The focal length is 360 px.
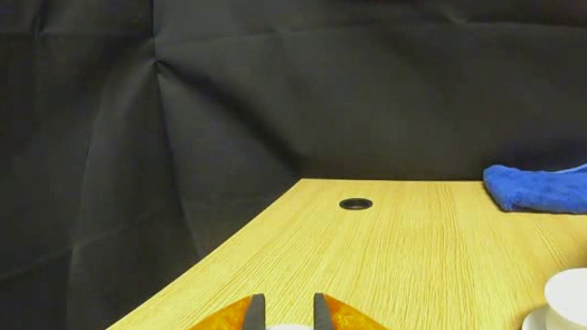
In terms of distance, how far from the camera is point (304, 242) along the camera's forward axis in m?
0.479

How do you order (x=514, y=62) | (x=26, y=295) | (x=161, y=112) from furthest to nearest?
(x=161, y=112) → (x=514, y=62) → (x=26, y=295)

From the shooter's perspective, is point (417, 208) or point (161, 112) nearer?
point (417, 208)

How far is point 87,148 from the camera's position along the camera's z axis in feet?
1.674

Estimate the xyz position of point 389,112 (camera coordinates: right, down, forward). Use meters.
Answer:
(0.178, -0.109, 0.637)

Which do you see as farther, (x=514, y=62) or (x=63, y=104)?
(x=514, y=62)

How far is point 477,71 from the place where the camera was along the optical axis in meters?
0.554

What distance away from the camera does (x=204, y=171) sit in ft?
2.429

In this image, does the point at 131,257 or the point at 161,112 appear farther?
the point at 161,112

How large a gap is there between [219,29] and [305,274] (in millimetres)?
532

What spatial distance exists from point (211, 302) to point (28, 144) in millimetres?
357

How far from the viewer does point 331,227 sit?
52.2cm

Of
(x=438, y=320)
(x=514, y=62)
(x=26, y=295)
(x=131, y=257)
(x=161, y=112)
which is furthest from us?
(x=161, y=112)

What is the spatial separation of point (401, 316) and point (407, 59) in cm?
48.6

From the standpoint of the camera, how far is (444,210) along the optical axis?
1.800 ft

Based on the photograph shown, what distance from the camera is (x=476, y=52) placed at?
21.30 inches

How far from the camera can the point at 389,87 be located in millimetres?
621

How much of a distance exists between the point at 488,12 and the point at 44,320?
93.1 cm

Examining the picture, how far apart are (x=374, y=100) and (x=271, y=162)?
9.95 inches

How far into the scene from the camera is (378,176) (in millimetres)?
695

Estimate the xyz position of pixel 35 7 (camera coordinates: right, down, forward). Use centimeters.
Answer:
(-38.2, -26.1, 37.7)

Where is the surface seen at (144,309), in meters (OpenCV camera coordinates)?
(-0.144, 0.162, 0.303)

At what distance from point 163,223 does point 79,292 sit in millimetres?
253
